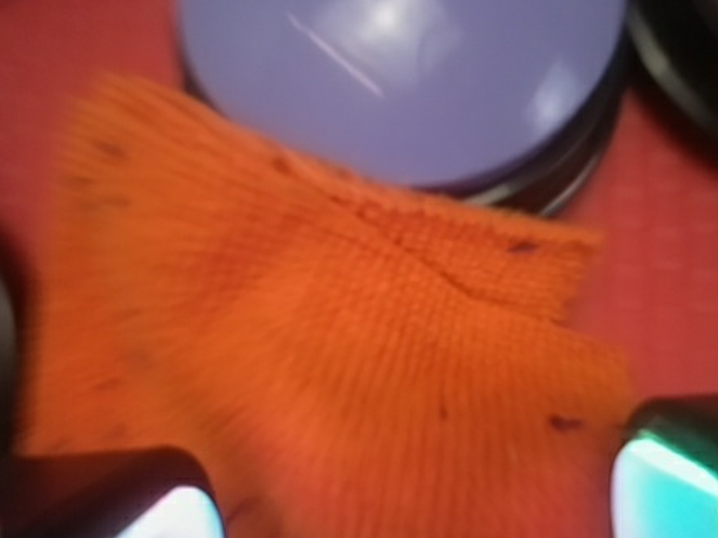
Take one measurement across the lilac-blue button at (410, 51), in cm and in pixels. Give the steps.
True span: about 7.0 cm
Opposite edges: (180, 51), (619, 51)
Apparent span = 619 - 180 = 439 px
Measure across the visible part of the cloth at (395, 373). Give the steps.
True span: about 10.2 cm
Opposite edges: (33, 372), (629, 374)
Apparent span = sqrt((629 - 33)^2 + (374 - 372)^2) = 596 px
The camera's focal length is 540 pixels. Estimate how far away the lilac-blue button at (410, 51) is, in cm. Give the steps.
Distance from the camera = focal length * true span / apparent span = 540 * 7.0 / 439 = 8.6 cm
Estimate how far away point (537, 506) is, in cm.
7.1
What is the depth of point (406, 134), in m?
0.082
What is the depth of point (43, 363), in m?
0.093
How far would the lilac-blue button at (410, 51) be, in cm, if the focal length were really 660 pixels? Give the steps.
Distance from the camera = focal length * true span / apparent span = 660 * 7.0 / 439 = 10.5 cm
